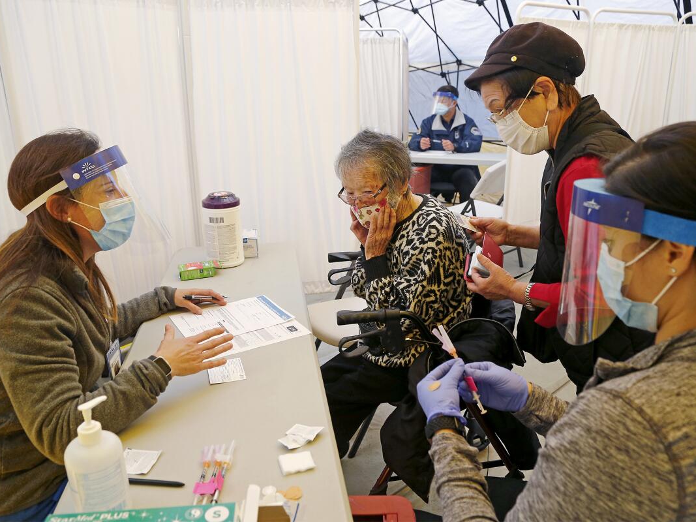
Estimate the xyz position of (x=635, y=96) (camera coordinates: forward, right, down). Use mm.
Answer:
(4127, 2180, -1251)

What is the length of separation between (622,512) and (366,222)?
4.72 ft

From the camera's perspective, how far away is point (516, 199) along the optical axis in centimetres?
403

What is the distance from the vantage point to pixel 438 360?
180cm

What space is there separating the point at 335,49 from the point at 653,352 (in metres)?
2.74

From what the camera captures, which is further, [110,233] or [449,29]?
[449,29]

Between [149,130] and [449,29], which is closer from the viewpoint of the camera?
[149,130]

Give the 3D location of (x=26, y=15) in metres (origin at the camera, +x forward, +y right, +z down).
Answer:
(2.72, -1.55, -1.19)

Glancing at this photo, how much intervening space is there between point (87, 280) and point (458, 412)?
1.01 m

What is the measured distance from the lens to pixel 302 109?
3.22 m

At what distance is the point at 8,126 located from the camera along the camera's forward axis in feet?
9.53

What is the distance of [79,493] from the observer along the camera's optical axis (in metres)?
0.89

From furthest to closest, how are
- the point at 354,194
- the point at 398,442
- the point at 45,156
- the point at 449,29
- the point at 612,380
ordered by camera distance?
the point at 449,29, the point at 354,194, the point at 398,442, the point at 45,156, the point at 612,380

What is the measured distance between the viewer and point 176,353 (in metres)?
1.43

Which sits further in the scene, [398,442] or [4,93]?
[4,93]

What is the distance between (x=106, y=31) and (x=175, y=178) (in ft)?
2.64

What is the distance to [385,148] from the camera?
1991 millimetres

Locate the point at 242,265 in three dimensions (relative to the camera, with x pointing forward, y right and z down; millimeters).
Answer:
(2478, -468, 19)

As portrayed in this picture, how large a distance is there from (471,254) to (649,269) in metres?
1.26

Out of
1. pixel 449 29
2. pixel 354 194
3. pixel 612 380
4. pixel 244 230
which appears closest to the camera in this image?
pixel 612 380

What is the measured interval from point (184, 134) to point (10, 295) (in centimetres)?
206

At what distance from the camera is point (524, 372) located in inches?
121

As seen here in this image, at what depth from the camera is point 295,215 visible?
339 centimetres
